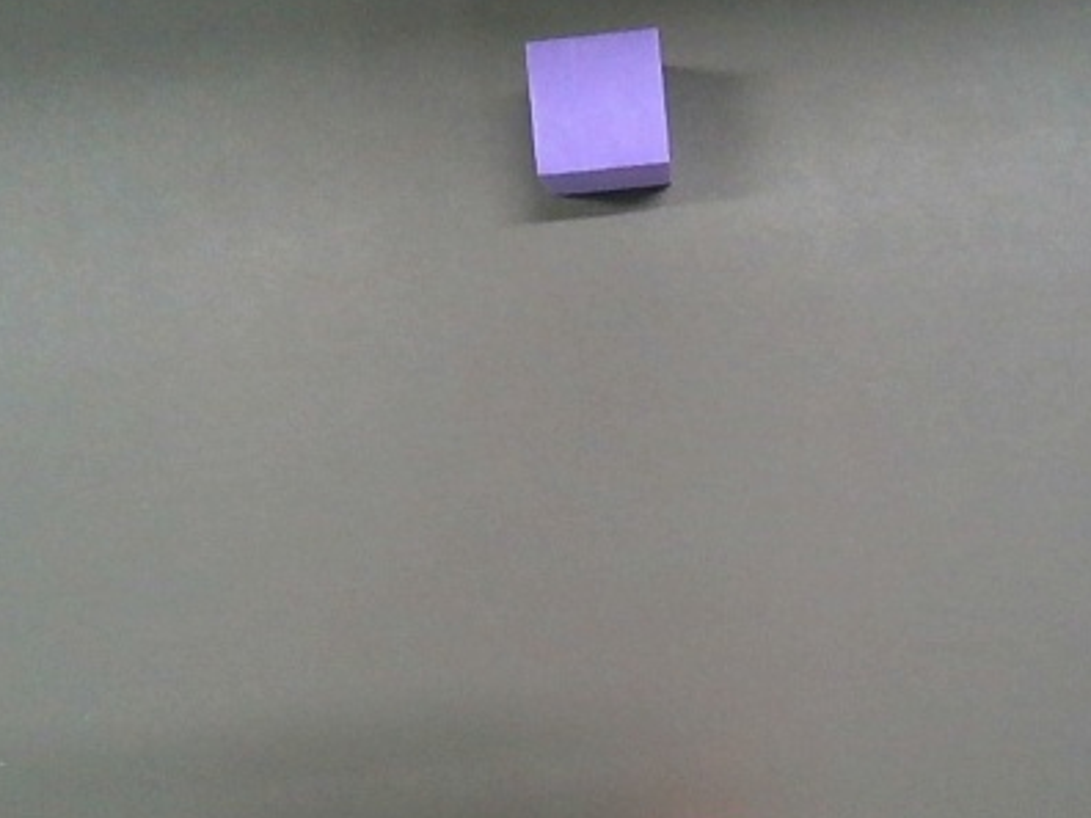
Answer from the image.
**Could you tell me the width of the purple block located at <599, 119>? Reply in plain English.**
It measures about 2.3 inches.

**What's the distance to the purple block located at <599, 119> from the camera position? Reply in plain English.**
Estimated at 18.8 inches.

